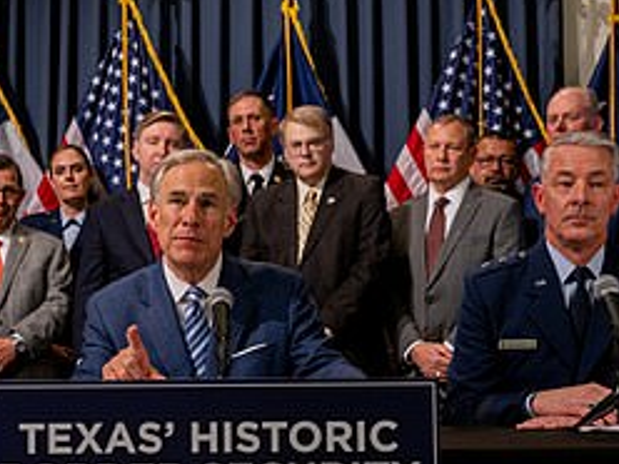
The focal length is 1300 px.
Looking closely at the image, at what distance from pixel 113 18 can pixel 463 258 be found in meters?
2.52

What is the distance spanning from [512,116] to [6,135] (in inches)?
94.3

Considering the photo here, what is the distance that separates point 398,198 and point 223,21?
1314 mm

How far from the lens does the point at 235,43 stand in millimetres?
6432

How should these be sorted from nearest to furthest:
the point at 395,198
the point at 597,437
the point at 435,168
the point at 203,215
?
the point at 597,437, the point at 203,215, the point at 435,168, the point at 395,198

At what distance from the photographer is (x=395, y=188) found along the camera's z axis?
6.04 m

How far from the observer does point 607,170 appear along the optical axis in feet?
9.93

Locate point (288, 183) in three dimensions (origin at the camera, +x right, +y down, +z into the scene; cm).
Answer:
(-8, -18, 499)

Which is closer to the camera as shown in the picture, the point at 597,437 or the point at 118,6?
the point at 597,437

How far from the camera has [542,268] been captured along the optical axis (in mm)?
3022

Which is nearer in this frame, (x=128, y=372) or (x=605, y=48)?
(x=128, y=372)

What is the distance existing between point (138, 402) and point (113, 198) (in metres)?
3.23

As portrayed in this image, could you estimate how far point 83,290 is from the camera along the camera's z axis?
187 inches

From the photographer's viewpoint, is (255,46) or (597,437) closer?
(597,437)

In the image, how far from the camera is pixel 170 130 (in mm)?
4899

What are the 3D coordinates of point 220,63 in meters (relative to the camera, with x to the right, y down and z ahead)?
(-0.44, -0.83, 6.43)

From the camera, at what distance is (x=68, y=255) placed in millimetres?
5039

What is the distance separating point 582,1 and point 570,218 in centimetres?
386

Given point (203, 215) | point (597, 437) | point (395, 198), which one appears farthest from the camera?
point (395, 198)

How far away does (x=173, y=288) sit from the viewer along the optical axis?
9.60 feet

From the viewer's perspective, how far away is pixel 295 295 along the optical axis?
3082mm

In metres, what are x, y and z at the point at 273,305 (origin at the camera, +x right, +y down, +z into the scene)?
(-0.09, 0.17, 3.03)

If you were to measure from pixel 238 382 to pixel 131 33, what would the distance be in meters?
4.76
